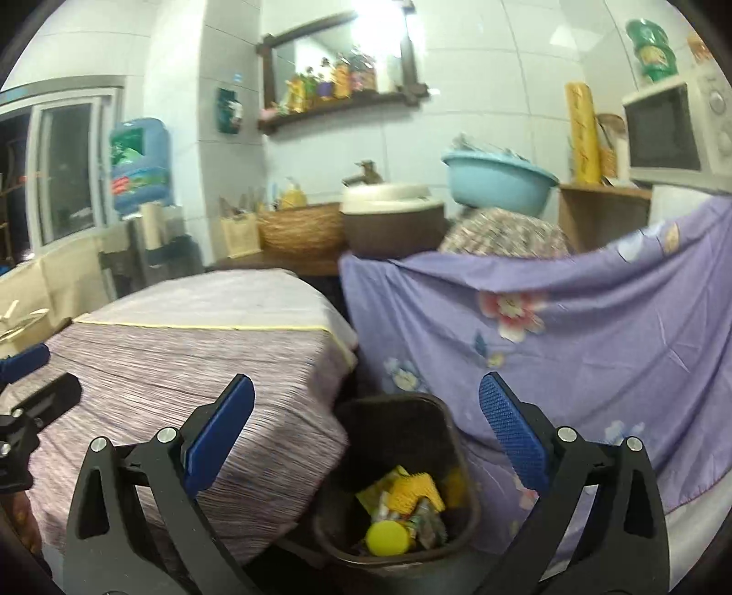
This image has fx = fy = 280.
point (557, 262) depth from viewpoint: 38cm
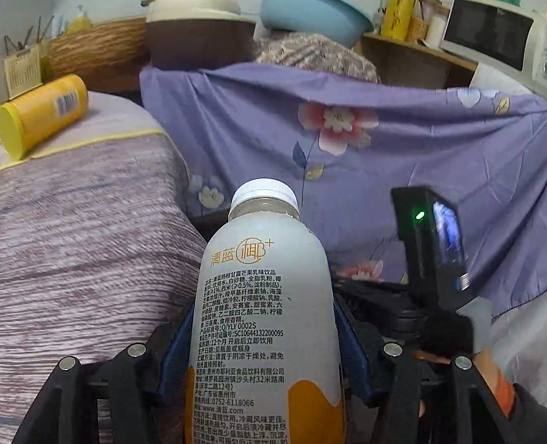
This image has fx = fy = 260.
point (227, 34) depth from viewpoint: 42cm
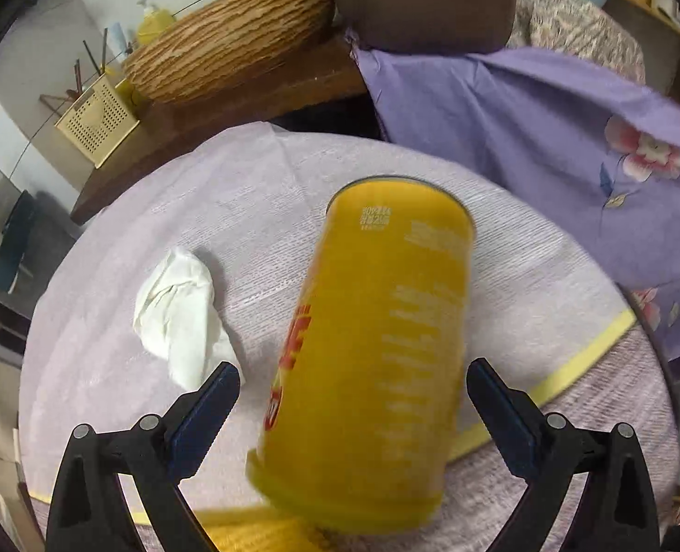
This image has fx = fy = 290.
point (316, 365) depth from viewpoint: 7cm
